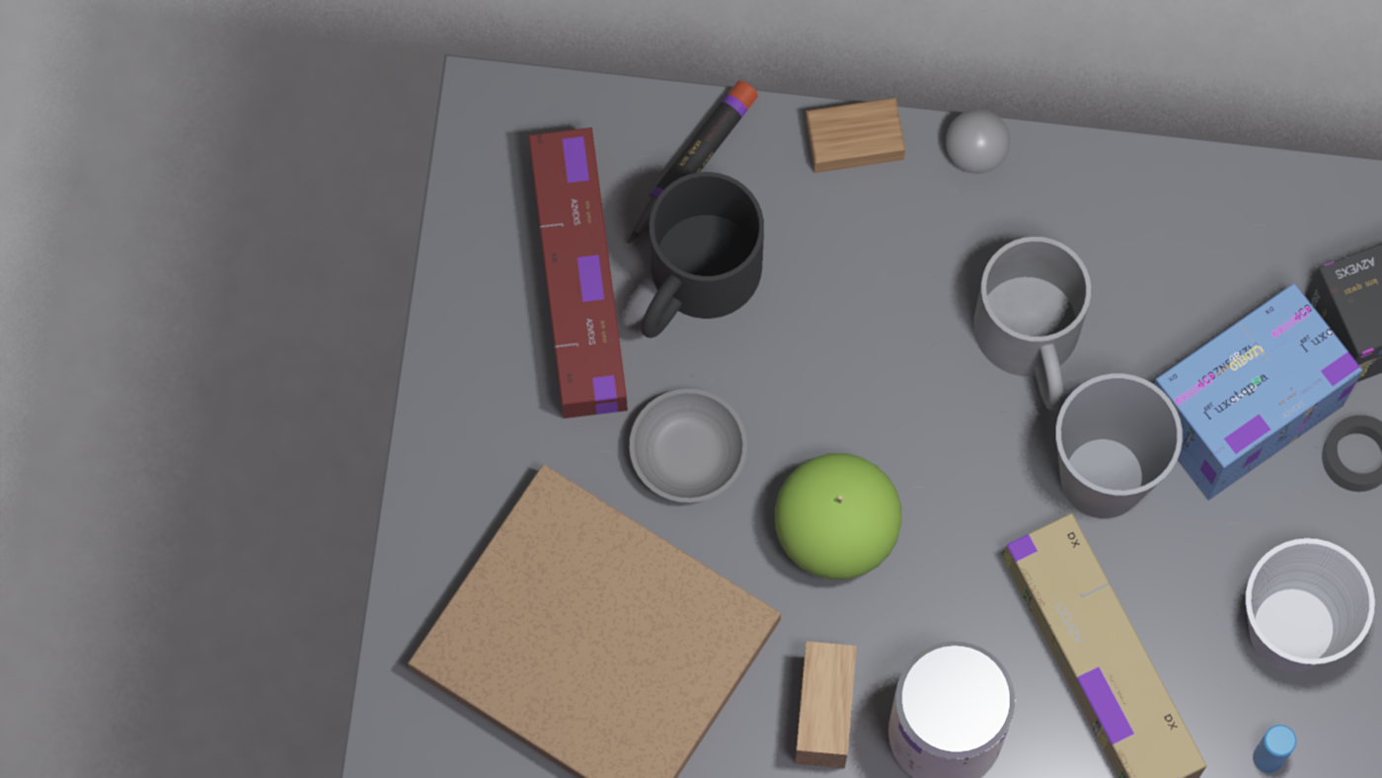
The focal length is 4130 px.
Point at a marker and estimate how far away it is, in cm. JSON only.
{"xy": [702, 145], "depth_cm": 275.3}
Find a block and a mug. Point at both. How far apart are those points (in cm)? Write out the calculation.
Block: at (855, 135), depth ≈ 274.8 cm
Mug: at (1033, 311), depth ≈ 273.4 cm
Gap in the image plane ≈ 16.5 cm
Depth gap = 274.8 - 273.4 = 1.4 cm
Straight-line distance = √(gap in the image plane² + depth gap²) = √(16.5² + 1.4²) = 16.6 cm
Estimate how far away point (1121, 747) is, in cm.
261.7
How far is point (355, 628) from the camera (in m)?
3.374
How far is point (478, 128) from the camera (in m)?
2.775
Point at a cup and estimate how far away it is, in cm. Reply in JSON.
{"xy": [1308, 604], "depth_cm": 267.9}
